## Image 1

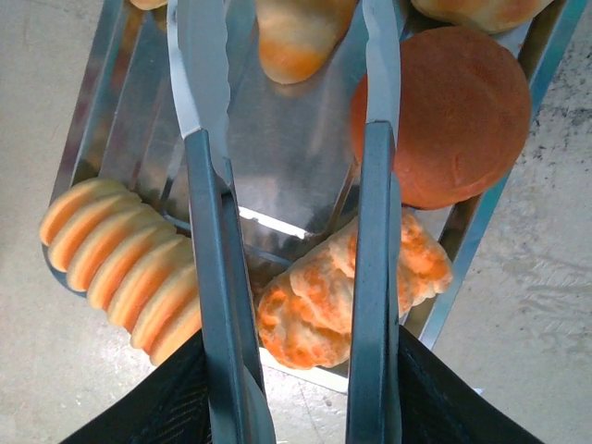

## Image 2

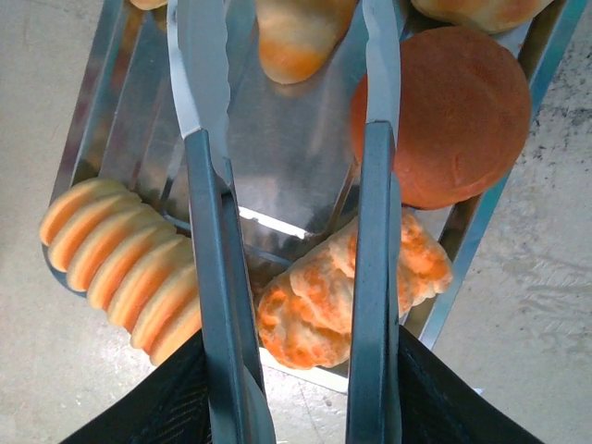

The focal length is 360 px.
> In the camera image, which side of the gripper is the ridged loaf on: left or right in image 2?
left
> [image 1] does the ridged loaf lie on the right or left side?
left
